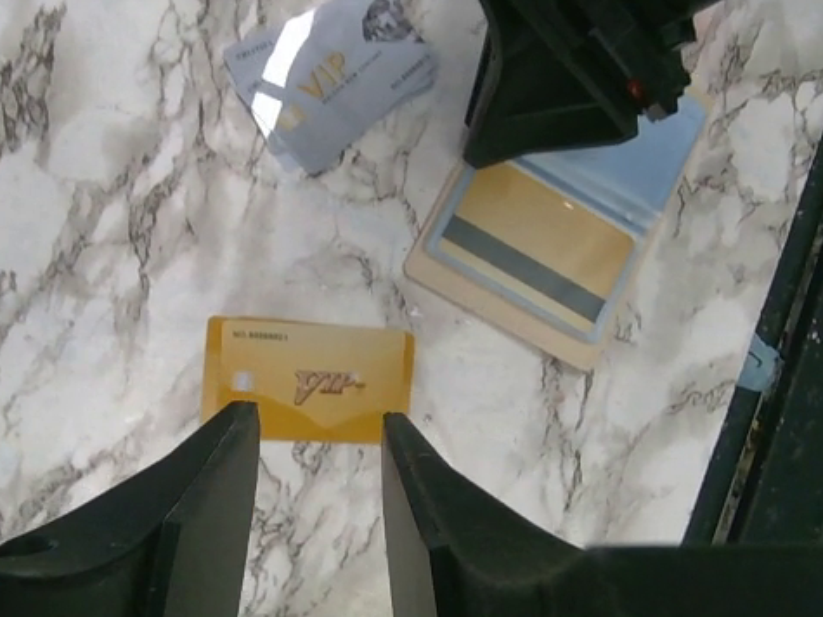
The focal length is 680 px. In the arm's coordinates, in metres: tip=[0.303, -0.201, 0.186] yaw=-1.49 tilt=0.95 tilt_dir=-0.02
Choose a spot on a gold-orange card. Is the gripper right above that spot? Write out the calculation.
Gold-orange card: pixel (321, 380)
Spot straight below the gripper: (281, 410)
Gap right in the image ≈ 0.019 m
Gap up in the image ≈ 0.013 m
Image right, in the arm's axes = (cos(yaw), sin(yaw)) = (cos(-1.49), sin(-1.49)) = (0.081, -0.997)
Image up, in the arm's axes = (-sin(yaw), cos(yaw)) = (0.997, 0.081)
Move = gap right · image right + gap up · image up = 0.019 · (0.081, -0.997) + 0.013 · (0.997, 0.081) = (0.014, -0.018) m
Goal = tip + move = (0.303, -0.201) + (0.014, -0.018) = (0.317, -0.219) m
Length of the move = √(0.014² + (-0.018)²) = 0.023 m
Lined up (within 0.02 m)? 0.023 ≥ 0.02, so no
